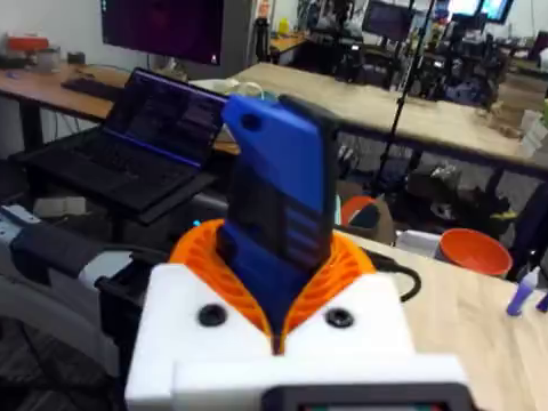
Query: What is the true 3D distance from the laptop @ 164,120 to point 21,86?
Result: about 0.97 m
Query: Distance of the monitor @ 176,29 from the lens?
Result: about 1.68 m
Query: closer one? the laptop @ 164,120 / point 207,63
Result: the laptop @ 164,120
Query: Can you tell if point 259,77 is closer to the camera than point 338,69?
Result: yes
Query: Which sits further from the lens, point 7,127 or point 93,183?
Result: point 7,127
Query: Say which is more distant from the camera: point 21,86 or point 77,380.
Result: point 21,86
